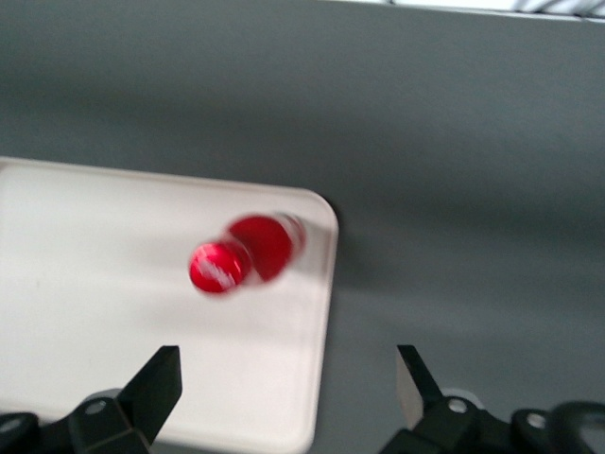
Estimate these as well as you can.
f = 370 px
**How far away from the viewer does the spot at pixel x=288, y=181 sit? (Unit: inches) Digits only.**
14.1

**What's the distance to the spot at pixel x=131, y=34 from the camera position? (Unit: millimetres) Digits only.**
361

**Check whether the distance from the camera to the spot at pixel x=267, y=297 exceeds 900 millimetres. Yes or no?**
No.

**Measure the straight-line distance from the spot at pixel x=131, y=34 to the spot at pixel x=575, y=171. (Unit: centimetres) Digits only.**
45.0

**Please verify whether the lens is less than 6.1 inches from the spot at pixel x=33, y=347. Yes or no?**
No.

